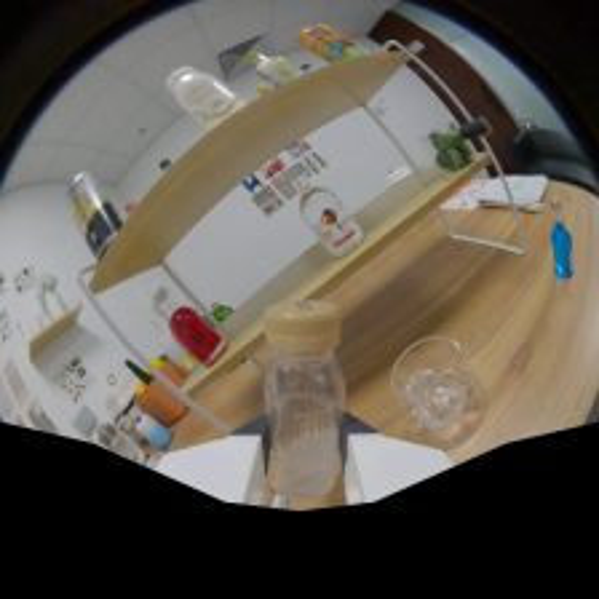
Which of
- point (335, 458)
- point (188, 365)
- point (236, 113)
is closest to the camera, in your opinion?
point (335, 458)

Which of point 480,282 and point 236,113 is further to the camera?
point 480,282

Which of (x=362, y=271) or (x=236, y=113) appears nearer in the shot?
(x=236, y=113)

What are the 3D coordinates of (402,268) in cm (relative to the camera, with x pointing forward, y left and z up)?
(45.7, -21.7, 6.8)

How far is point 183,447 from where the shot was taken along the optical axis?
0.454 m

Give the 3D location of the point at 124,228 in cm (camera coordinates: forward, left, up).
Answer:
(16.5, 16.5, 6.8)

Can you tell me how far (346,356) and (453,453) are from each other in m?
0.240

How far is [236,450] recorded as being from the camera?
0.270 ft

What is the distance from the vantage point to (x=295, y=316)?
95 mm

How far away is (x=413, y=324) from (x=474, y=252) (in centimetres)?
18.0

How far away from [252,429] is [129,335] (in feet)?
4.214

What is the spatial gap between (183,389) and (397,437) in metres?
0.245

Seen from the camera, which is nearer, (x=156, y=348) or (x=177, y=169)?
(x=177, y=169)

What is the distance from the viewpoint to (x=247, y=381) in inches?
21.06

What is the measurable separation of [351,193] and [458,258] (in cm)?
180.7

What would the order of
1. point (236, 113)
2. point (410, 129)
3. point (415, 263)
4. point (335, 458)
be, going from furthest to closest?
point (410, 129), point (415, 263), point (236, 113), point (335, 458)

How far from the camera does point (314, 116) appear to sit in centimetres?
24.7

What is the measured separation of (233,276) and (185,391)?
1909 millimetres

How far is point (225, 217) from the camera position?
1.881m

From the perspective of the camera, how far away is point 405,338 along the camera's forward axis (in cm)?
30.4

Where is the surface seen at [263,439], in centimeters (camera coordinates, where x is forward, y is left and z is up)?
(10.2, 1.8, -7.0)

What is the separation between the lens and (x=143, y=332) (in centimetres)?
112.7

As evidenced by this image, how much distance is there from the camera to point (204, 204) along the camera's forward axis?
0.298m
